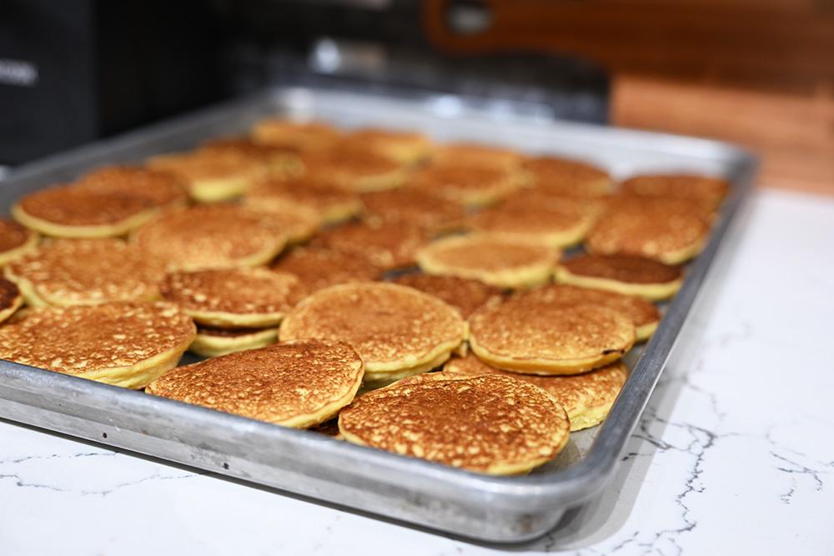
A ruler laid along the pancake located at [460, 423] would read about 3.5 inches.
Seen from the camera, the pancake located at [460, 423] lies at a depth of 21.4 inches.
